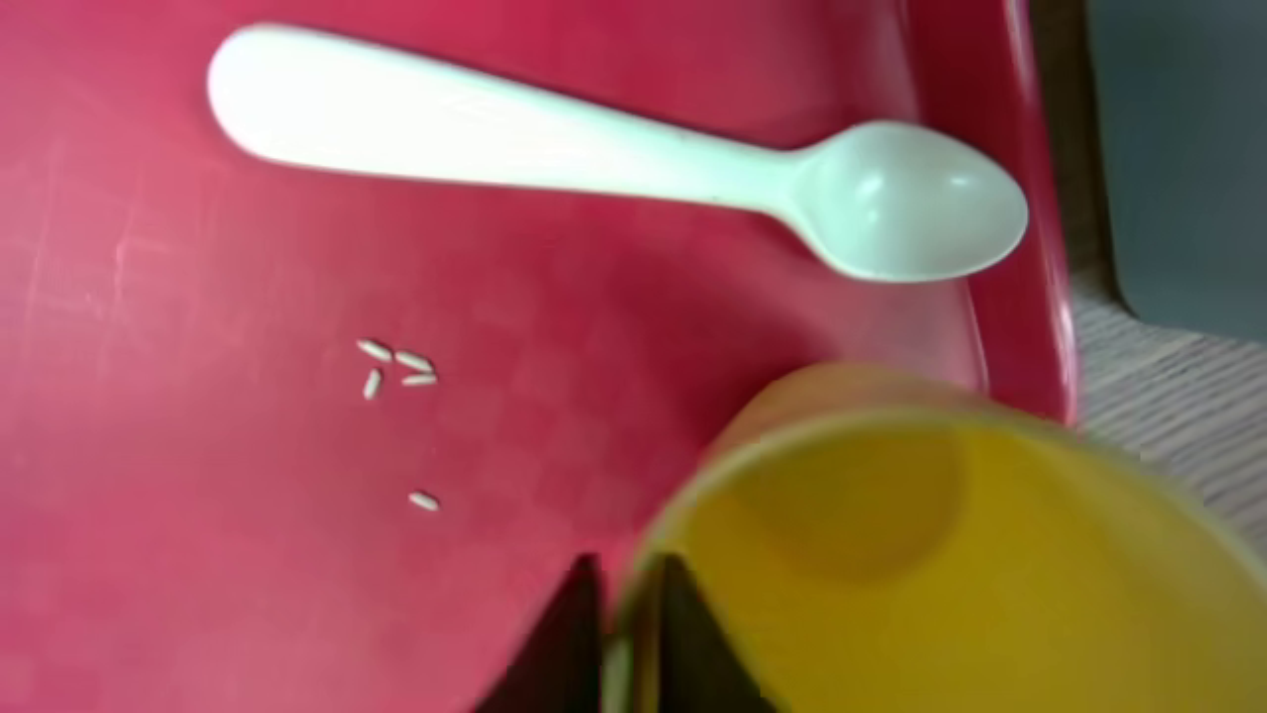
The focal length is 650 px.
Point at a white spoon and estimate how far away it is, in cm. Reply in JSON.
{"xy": [592, 161], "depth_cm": 12.5}
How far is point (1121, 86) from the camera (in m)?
0.14
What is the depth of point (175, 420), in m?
0.13
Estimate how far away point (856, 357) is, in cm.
15.4
